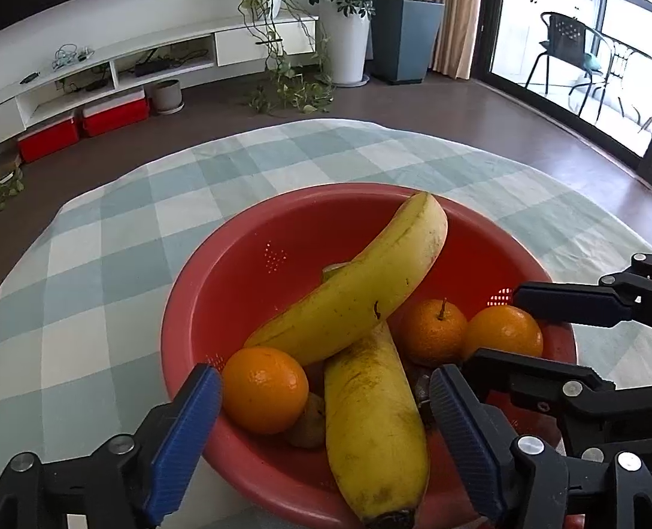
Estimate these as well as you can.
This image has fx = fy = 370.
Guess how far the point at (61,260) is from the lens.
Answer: 25.2 centimetres.
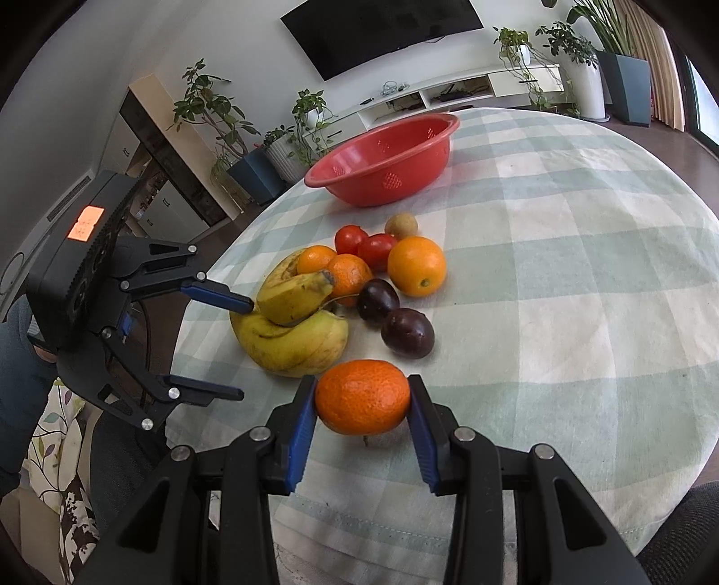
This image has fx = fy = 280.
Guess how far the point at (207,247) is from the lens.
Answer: 272.1 centimetres.
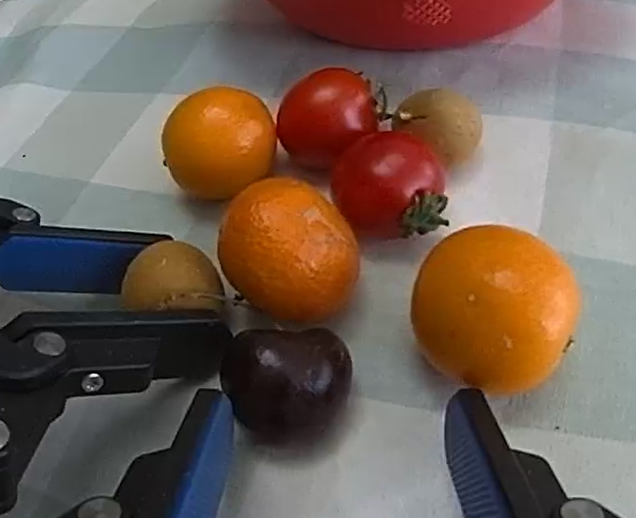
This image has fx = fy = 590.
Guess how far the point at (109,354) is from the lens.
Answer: 11.9 centimetres.
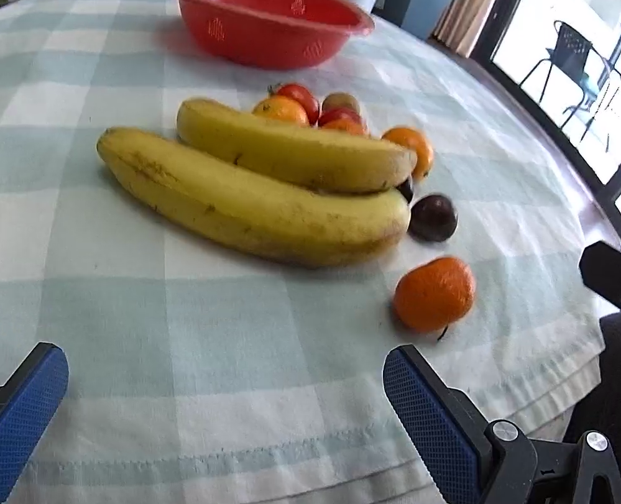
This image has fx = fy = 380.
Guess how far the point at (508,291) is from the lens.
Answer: 21.8 centimetres.
